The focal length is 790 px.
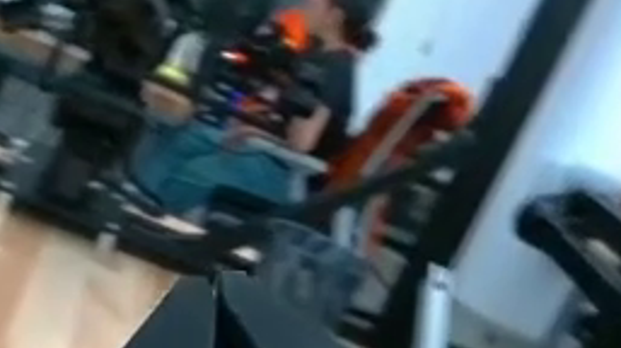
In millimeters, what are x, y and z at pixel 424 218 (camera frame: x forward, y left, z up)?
(878, -114, -48)

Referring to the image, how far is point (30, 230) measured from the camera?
27.65 inches

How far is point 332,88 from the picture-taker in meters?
2.491

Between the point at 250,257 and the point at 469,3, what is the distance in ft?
13.151

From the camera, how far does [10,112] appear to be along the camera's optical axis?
112.52 inches

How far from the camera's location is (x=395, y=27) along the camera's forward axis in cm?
474.2

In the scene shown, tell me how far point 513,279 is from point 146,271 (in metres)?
3.750

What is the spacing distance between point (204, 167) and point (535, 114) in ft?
6.103

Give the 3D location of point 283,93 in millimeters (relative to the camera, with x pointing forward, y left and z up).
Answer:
(2508, 95, 255)

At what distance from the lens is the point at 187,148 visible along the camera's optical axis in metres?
2.572

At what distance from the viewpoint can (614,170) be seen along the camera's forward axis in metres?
4.504

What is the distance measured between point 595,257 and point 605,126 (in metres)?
3.801

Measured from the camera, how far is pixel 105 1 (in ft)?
1.948

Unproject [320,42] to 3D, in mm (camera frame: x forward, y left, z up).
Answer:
(2501, -17, 410)

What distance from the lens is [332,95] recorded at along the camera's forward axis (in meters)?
2.491

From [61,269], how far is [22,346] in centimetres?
15.7

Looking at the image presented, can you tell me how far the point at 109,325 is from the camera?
59.9 centimetres

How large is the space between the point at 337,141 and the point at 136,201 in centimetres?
179.4
